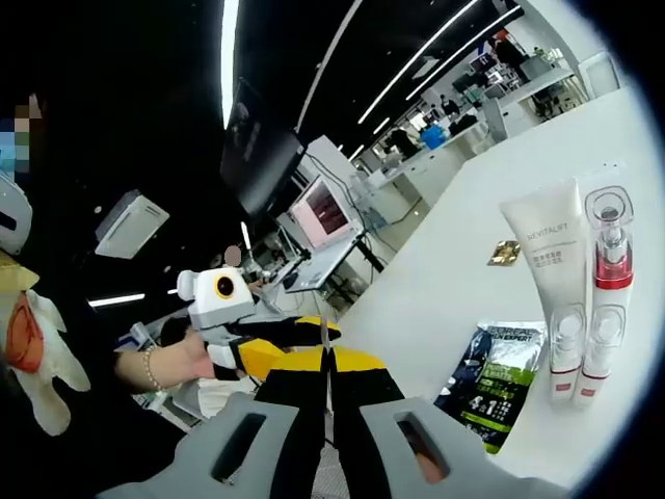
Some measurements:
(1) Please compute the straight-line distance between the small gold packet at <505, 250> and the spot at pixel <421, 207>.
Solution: Just about 337.9 cm.
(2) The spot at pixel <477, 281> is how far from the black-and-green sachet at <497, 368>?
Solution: It's about 18.6 cm.
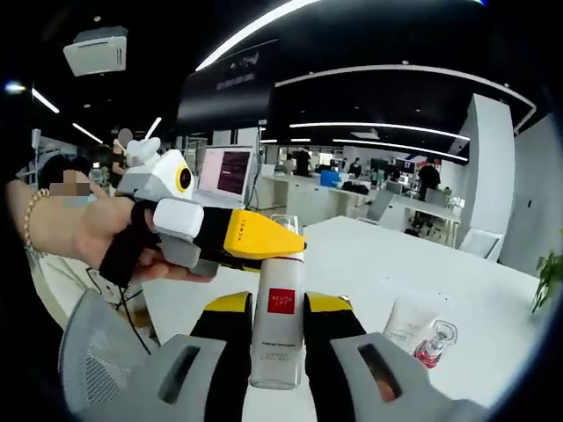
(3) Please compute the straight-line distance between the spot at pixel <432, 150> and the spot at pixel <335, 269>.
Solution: Just about 601.8 cm.
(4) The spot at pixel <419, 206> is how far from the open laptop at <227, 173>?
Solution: It's about 255.9 cm.
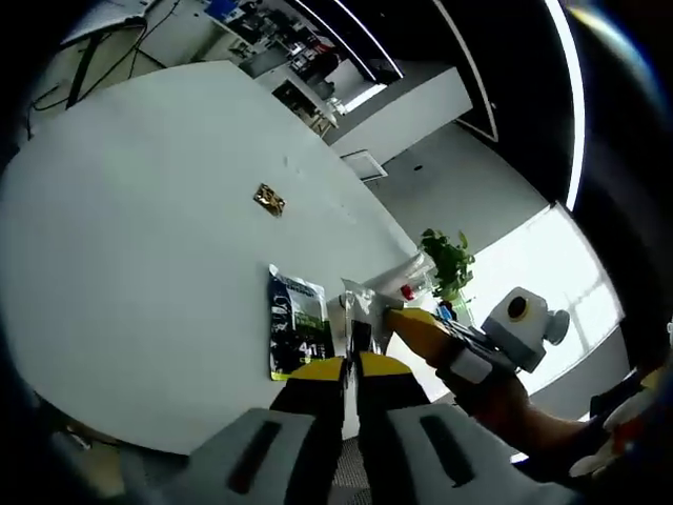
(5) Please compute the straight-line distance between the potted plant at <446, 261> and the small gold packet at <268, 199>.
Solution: Just about 87.5 cm.
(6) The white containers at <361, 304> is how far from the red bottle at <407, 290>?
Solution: It's about 22.4 cm.
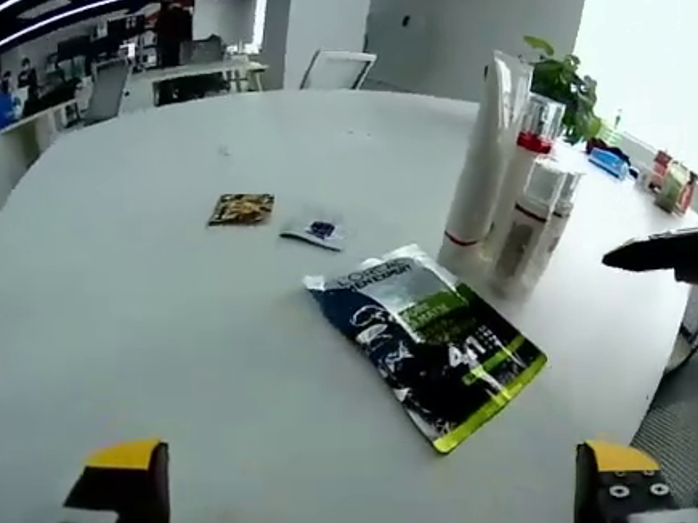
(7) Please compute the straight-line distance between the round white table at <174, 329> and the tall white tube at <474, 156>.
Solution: Just about 24.6 cm.
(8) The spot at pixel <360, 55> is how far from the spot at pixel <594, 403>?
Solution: It's about 139.6 cm.
